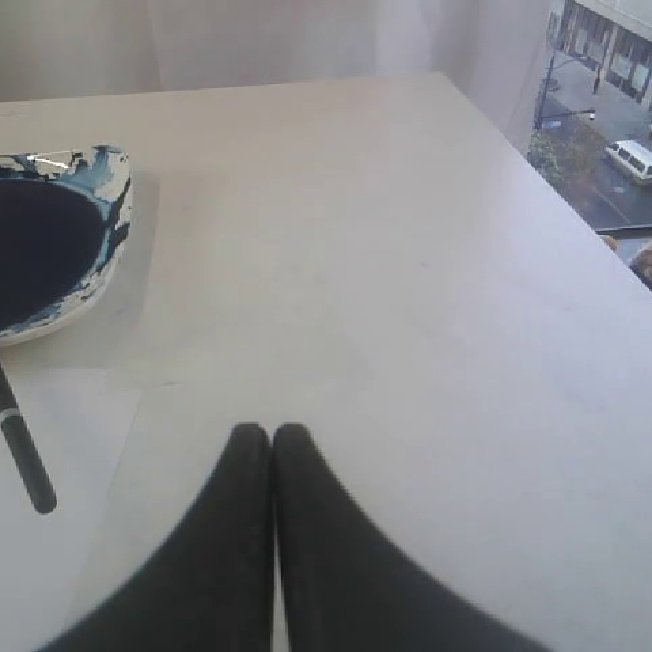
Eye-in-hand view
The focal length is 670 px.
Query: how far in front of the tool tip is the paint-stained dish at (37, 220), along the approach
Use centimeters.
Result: Estimated 36.7 cm.
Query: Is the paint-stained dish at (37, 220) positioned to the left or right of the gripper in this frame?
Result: Going by the photo, left.
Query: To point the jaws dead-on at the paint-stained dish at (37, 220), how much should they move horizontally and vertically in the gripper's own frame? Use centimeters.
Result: It's 15.3 cm to the left and 4.2 cm down.
